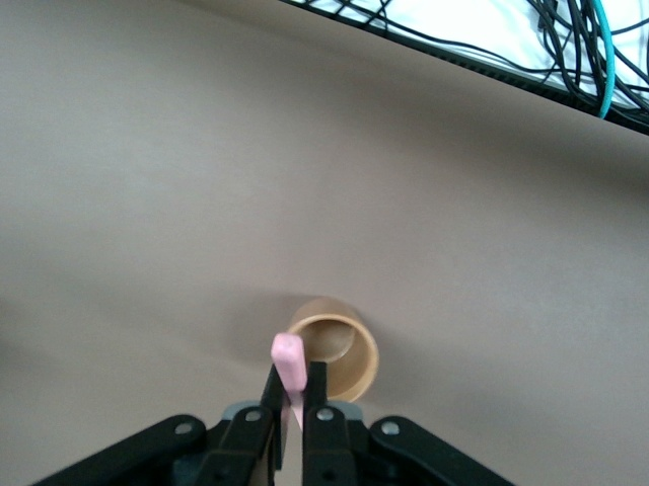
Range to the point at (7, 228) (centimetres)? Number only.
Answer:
44.0
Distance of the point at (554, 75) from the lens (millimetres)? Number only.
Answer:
456
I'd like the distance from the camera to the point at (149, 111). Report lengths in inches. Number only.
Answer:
17.4
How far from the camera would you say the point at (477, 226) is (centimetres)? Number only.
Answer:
44.9
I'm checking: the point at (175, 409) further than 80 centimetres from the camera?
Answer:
nope
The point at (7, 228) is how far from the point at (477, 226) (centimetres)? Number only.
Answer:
53.4
